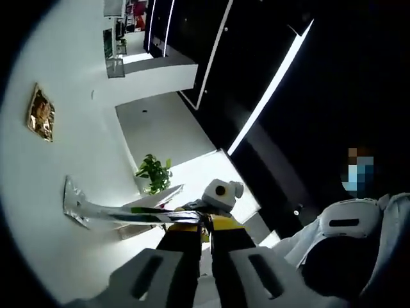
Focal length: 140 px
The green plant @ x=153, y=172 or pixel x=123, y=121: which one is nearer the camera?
the green plant @ x=153, y=172
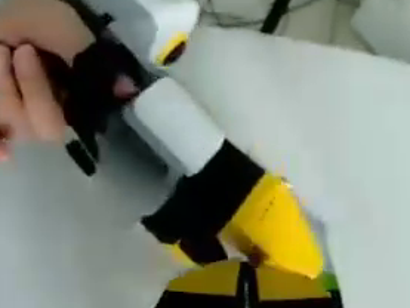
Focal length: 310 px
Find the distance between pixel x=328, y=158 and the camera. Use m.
0.33 metres
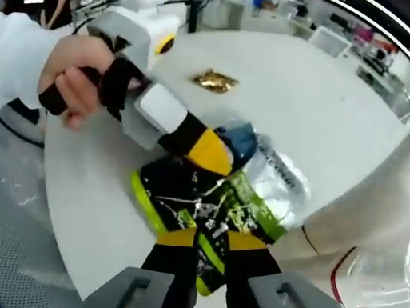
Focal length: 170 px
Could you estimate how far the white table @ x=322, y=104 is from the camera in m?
0.27 metres
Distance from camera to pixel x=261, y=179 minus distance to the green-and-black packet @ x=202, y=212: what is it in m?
0.02 metres
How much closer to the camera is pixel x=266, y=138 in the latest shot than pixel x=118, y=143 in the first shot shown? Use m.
0.54 metres
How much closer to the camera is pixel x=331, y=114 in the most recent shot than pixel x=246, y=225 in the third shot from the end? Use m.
2.27 metres
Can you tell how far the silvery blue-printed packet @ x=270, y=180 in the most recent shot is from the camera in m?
0.16 metres
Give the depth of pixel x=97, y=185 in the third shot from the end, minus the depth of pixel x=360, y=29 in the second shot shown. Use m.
-2.31 metres
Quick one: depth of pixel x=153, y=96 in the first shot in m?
3.59 metres
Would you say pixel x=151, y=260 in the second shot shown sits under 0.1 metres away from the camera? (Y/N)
N
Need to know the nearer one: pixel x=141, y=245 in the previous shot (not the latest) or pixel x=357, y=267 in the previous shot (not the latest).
pixel x=141, y=245 in the previous shot (not the latest)
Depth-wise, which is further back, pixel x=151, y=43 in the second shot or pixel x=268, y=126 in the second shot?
pixel x=268, y=126 in the second shot
